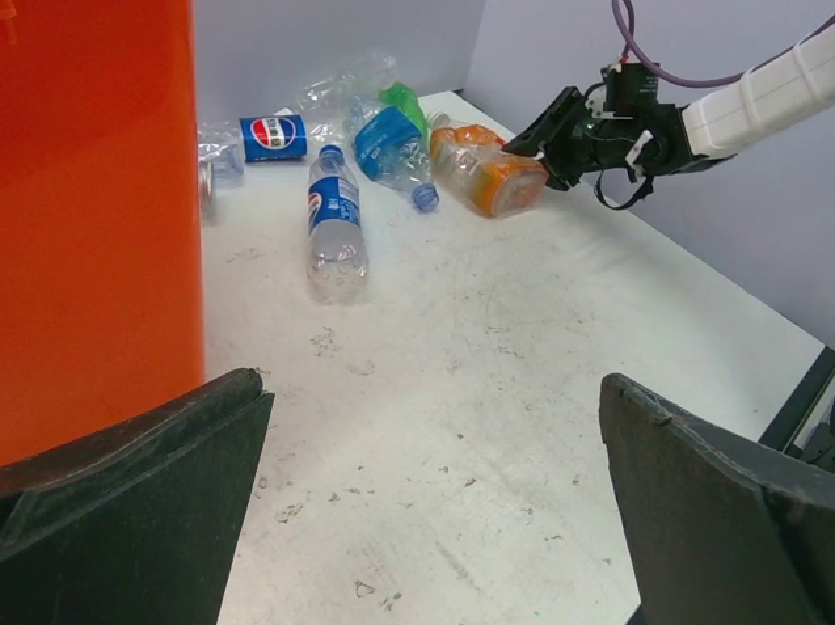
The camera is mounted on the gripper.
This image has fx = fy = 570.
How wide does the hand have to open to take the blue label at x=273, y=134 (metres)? 0.07 m
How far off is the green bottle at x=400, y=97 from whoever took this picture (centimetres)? 82 cm
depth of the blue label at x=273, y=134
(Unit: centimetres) 70 cm
